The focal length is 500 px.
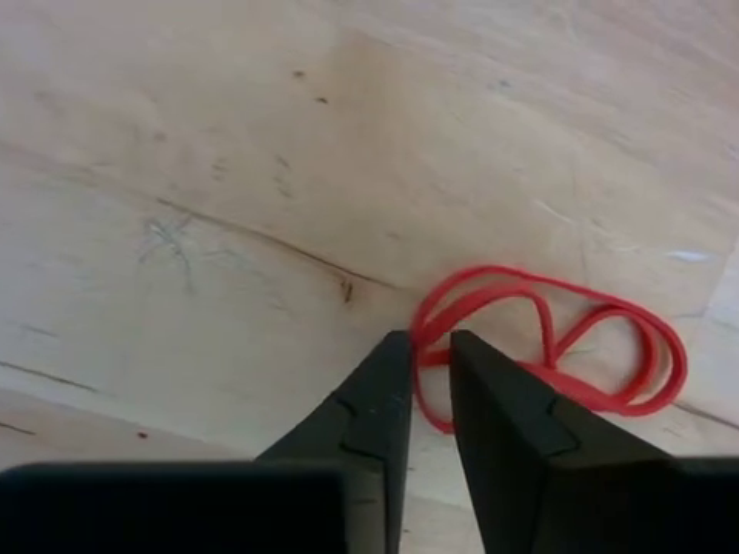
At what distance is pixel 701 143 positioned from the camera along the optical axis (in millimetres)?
110

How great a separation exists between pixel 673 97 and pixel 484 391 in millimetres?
80

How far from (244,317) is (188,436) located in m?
0.03

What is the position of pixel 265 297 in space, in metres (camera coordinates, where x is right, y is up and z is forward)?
(-0.021, -0.004, 0.104)

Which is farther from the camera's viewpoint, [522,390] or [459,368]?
[459,368]

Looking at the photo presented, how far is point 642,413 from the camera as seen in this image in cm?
12.0

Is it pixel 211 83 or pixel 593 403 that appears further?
pixel 593 403

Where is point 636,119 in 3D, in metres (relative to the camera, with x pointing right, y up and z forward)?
(0.059, 0.035, 0.107)

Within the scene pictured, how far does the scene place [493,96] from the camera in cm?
10.2

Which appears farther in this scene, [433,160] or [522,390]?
[433,160]

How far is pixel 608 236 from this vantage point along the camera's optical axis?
0.365 ft

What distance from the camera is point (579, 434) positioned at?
0.207 feet

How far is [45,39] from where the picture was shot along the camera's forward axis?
90 millimetres

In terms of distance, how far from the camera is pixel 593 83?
10.4 centimetres

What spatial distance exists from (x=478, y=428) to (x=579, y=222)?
0.175 ft

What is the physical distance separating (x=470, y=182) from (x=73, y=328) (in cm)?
8.5

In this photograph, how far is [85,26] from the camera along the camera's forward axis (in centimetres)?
9.1

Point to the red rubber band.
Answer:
(556, 357)
